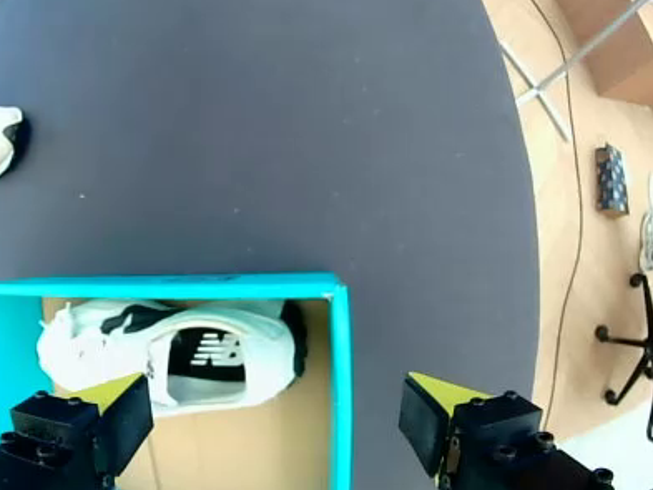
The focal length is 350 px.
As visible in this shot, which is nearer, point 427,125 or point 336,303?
point 336,303

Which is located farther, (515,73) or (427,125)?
(515,73)

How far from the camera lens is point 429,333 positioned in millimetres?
342

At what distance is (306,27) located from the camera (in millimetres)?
352

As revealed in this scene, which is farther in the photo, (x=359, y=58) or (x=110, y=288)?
(x=359, y=58)

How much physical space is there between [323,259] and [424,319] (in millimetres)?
120

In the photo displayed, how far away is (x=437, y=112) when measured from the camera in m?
0.350

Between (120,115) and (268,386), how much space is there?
34.5cm

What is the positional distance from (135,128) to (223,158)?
0.392 feet

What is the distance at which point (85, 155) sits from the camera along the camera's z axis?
343mm

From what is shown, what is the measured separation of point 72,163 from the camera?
1.123 ft

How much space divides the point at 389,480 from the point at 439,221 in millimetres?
295

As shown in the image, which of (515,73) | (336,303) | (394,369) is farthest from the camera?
(515,73)

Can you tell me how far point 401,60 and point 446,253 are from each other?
21.6 centimetres

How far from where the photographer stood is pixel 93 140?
1.128ft

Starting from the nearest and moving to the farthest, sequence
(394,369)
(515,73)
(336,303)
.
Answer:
(336,303) → (394,369) → (515,73)

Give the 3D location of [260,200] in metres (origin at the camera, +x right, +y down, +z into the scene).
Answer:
(-0.066, -0.045, 0.343)

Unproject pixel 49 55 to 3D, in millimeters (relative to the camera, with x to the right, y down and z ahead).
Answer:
(-406, -294, 348)

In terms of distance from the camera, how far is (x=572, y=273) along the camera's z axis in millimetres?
1115

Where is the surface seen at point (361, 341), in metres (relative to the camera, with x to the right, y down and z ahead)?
(0.036, 0.095, 0.341)

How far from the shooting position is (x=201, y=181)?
0.343m

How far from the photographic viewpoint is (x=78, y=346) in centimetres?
25.6

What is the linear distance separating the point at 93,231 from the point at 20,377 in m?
0.207
